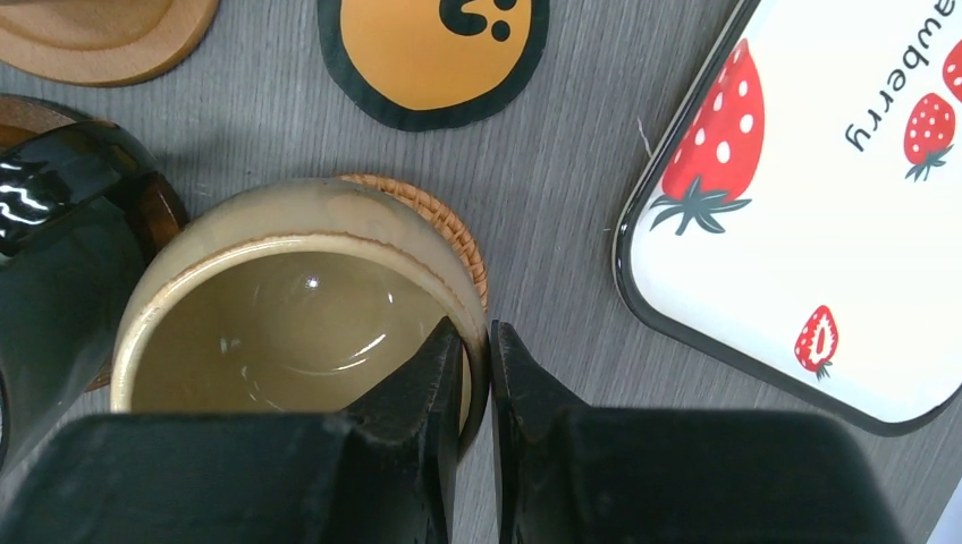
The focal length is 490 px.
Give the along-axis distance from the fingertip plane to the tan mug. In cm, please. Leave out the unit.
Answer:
1.8
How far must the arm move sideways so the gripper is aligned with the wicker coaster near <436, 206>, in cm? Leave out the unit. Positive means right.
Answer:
-1.7
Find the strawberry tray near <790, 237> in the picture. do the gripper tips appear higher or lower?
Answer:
lower
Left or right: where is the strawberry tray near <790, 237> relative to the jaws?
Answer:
right
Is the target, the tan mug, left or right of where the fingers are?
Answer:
left
